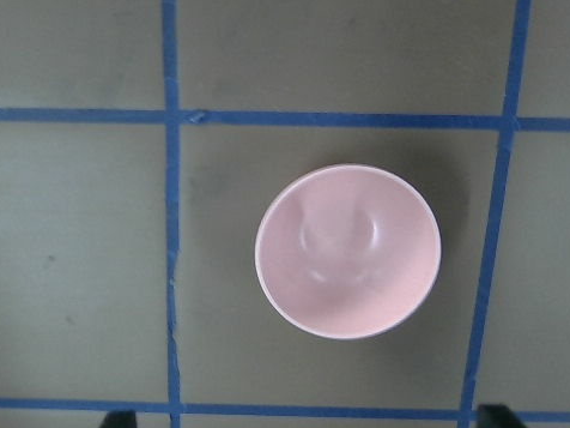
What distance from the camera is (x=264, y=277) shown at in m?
0.367

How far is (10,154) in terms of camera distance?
0.394 metres

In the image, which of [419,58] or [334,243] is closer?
[419,58]

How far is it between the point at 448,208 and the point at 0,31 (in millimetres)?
339

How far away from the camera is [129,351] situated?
43.8 centimetres

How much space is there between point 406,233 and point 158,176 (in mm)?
181

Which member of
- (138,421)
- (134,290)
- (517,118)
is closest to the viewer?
(517,118)

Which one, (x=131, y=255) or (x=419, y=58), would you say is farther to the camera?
(x=131, y=255)

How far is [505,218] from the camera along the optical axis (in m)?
0.417

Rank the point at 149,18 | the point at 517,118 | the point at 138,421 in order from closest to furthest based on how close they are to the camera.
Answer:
the point at 149,18, the point at 517,118, the point at 138,421

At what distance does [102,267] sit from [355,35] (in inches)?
9.84

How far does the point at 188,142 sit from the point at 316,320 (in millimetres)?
155

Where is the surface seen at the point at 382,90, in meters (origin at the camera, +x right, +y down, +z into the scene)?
(0.068, -0.086, 0.390)

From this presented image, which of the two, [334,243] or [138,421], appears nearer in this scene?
[334,243]

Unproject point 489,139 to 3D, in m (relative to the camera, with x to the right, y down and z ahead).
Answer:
(0.144, -0.053, 0.401)

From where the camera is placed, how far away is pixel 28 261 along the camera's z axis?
16.36 inches

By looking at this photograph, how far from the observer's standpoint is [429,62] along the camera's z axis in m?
0.386

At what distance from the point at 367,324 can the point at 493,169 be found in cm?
14.4

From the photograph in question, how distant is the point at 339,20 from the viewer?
37.7 cm

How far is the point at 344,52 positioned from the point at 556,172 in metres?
0.176

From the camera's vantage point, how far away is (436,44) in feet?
1.257

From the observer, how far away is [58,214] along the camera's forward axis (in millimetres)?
406

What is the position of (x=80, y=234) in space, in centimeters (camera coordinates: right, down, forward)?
(-15.3, 1.5, 41.1)
